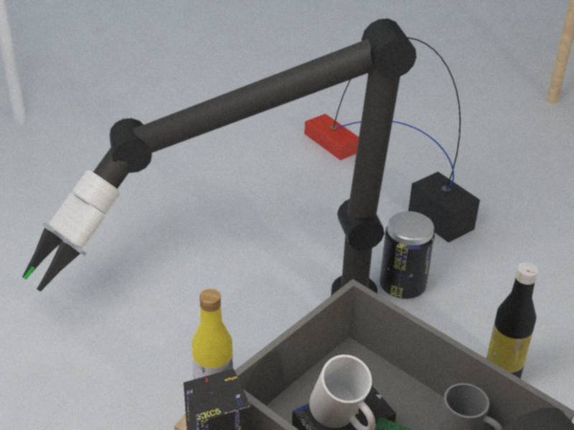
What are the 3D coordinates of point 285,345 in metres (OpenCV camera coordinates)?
(-0.002, 0.197, 1.375)

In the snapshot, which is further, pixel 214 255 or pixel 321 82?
pixel 214 255

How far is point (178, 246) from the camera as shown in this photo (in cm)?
171.6

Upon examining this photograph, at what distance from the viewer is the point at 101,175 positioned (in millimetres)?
1418

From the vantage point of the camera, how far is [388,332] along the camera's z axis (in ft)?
4.774

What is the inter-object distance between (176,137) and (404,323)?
0.457 meters

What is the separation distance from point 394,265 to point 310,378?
25.5 cm

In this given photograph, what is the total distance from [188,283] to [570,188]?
0.830 metres

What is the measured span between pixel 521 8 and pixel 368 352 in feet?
4.730

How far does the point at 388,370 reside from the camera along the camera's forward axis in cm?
147.5

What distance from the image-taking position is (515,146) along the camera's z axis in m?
2.012

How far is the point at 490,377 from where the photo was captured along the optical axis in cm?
133.8

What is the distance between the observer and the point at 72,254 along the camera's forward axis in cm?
141.3

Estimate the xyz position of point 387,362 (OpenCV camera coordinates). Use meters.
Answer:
(0.164, 0.243, 1.489)

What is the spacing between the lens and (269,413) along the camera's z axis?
4.106 feet

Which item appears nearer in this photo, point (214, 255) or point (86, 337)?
point (86, 337)

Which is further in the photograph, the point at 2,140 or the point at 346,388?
the point at 2,140

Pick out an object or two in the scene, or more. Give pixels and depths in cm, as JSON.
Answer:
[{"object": "bottle", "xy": [514, 323], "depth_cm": 136.7}]
